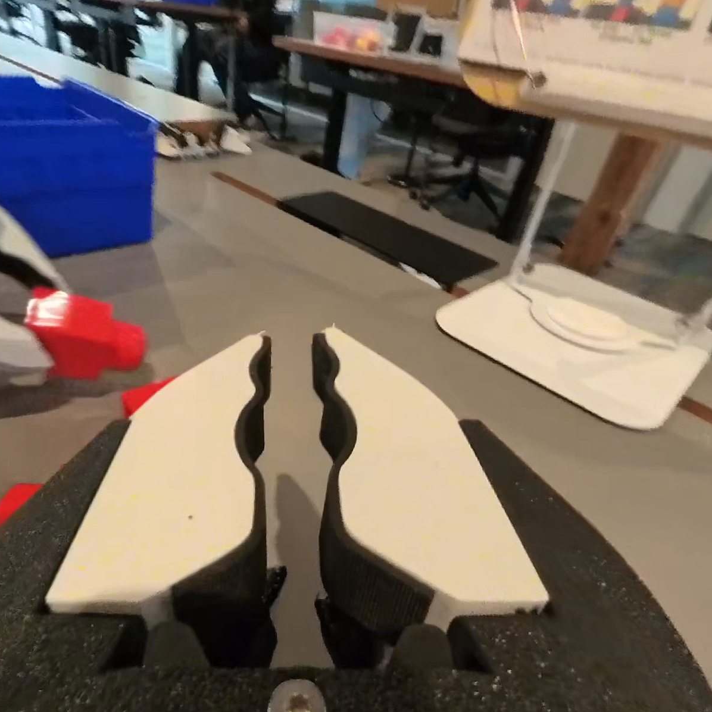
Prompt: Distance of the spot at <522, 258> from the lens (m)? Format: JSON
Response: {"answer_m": 0.462}

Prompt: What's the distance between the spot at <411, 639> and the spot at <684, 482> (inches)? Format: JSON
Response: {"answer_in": 11.8}

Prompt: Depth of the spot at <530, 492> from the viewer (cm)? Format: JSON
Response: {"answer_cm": 8.1}

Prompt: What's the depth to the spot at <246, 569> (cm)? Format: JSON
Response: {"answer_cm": 6.6}

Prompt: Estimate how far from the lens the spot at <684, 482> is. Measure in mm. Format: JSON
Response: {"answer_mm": 295}

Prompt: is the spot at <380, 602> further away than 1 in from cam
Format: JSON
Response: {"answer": true}

